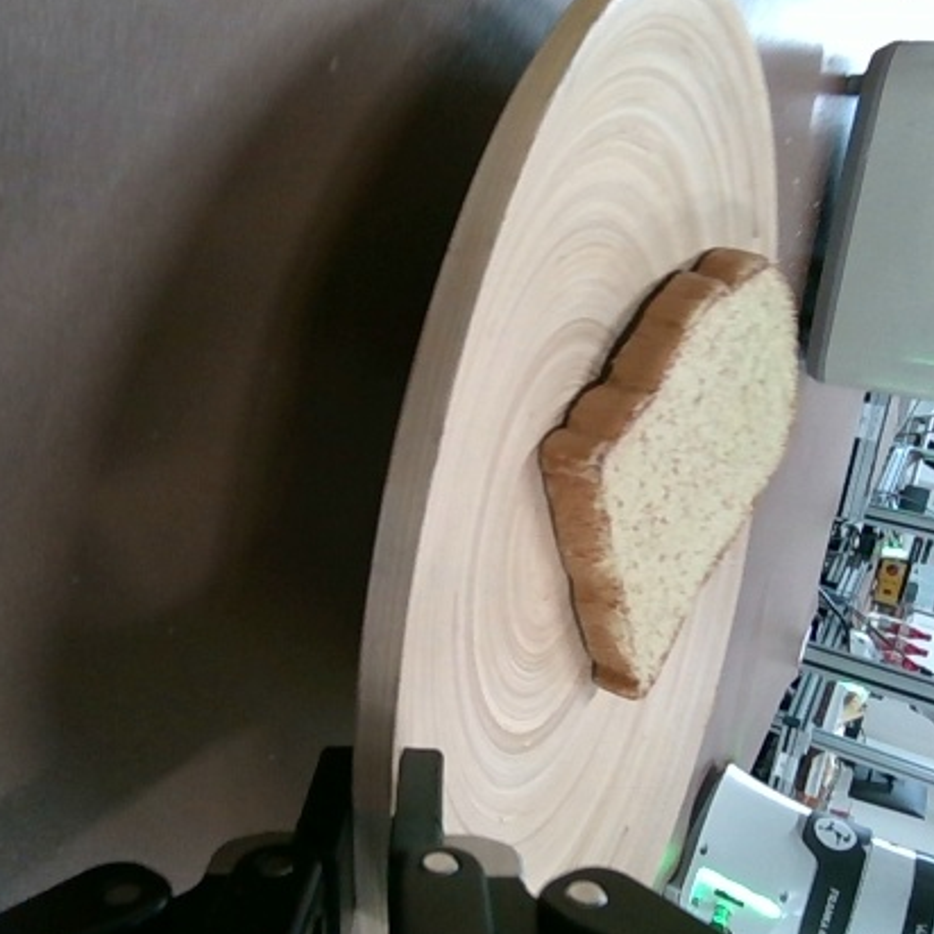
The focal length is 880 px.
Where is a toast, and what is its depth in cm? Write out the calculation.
Pixel: (685, 472)
Edges: (572, 606), (770, 263)
Span in pixels = sqrt((770 - 572)^2 + (606 - 263)^2) = 396 px
Actual span ≈ 13.3 cm
Distance = focal length * actual span / span in pixels = 880 * 13.3 / 396 = 29.6 cm
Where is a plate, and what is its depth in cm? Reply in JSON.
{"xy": [515, 400], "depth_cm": 21.8}
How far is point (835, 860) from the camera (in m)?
0.79
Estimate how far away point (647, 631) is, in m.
0.29
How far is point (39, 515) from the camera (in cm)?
13.3
